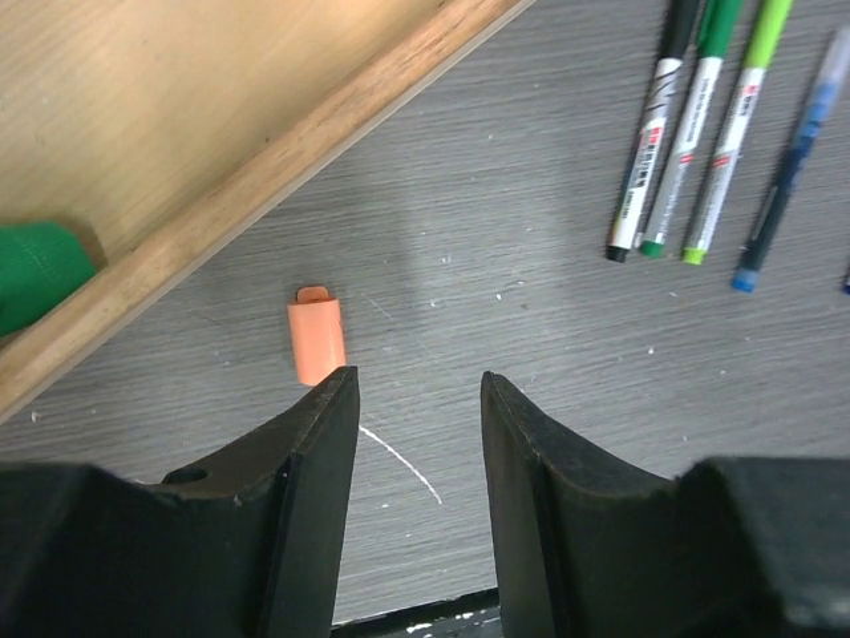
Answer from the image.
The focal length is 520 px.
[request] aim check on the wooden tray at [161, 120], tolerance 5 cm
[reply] no
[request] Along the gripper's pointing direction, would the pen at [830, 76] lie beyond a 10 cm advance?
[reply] yes
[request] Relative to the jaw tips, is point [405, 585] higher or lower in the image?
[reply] In the image, point [405, 585] appears lower than the jaw tips.
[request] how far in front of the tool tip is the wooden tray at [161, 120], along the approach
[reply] Estimated 12.5 cm.
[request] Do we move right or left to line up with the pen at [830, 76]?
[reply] Confirmed: right.
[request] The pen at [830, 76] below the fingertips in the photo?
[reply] No.
